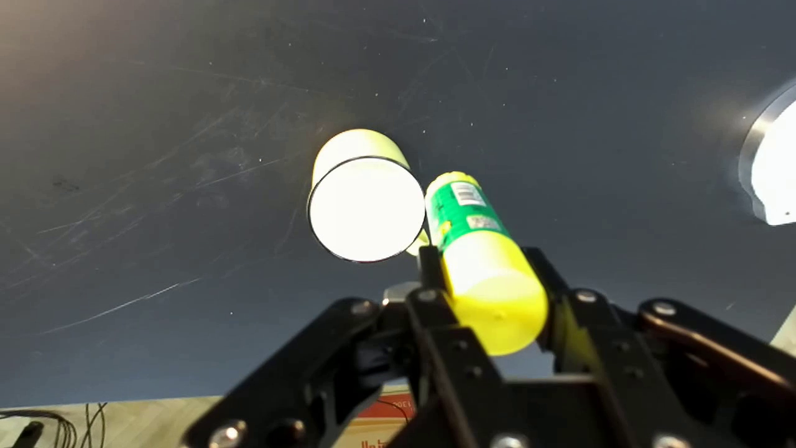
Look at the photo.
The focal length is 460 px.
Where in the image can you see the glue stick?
(470,215)
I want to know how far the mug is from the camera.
Close to 0.358 m.
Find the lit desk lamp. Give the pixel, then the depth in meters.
There isn't a lit desk lamp in this view.
